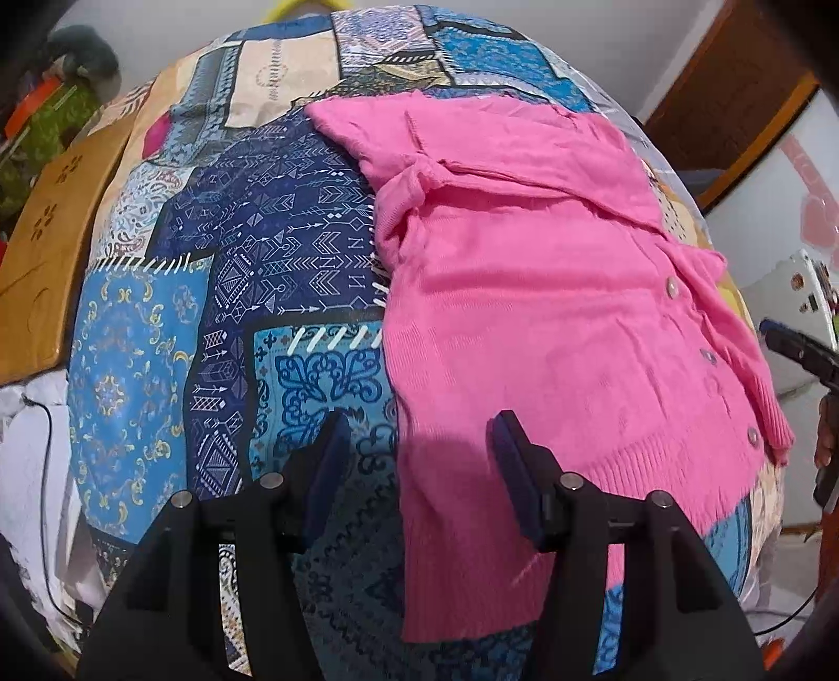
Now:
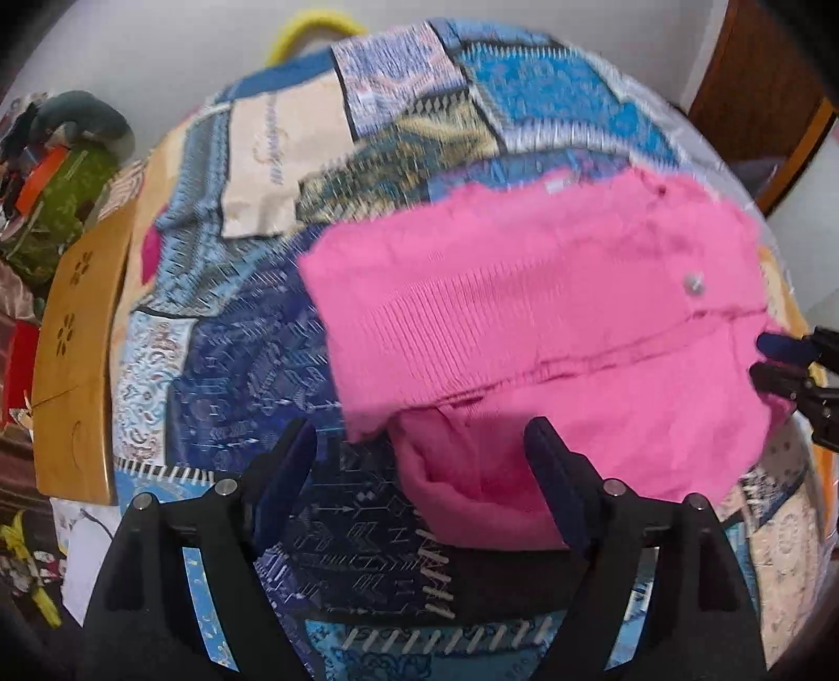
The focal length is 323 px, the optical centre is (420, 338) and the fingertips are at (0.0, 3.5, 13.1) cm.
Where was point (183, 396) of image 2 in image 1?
[179, 204]
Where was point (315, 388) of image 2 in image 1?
[308, 166]
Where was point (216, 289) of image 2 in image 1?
[215, 154]
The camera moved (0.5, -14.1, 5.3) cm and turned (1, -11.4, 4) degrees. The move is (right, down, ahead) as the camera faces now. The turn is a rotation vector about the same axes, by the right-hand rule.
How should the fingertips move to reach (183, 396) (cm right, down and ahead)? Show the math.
In image 1: (179, 204)
Lens distortion: too large to triangulate
Estimated depth ~ 19.2 cm
Right of the camera ~ -17.8 cm
Down from the camera ~ 4.4 cm
Offset = (right, down, depth) - fingertips = (-17.8, 4.4, 19.2) - (0.0, 3.5, 13.1) = (-17.8, 0.9, 6.1) cm
Between the fingers? no
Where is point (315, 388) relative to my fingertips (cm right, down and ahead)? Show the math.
In image 1: (308, 166)
Lens distortion: too large to triangulate
Estimated depth ~ 16.1 cm
Right of the camera ~ -5.5 cm
Down from the camera ~ 2.6 cm
Offset = (right, down, depth) - fingertips = (-5.5, 2.6, 16.1) - (0.0, 3.5, 13.1) = (-5.5, -0.9, 3.0) cm
Between the fingers? no
